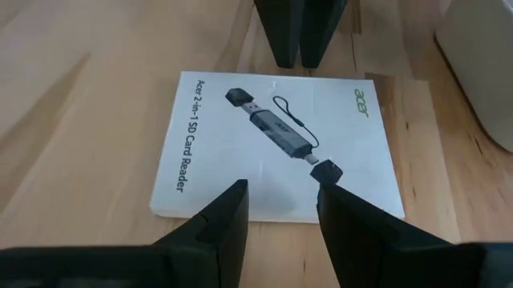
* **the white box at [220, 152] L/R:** left
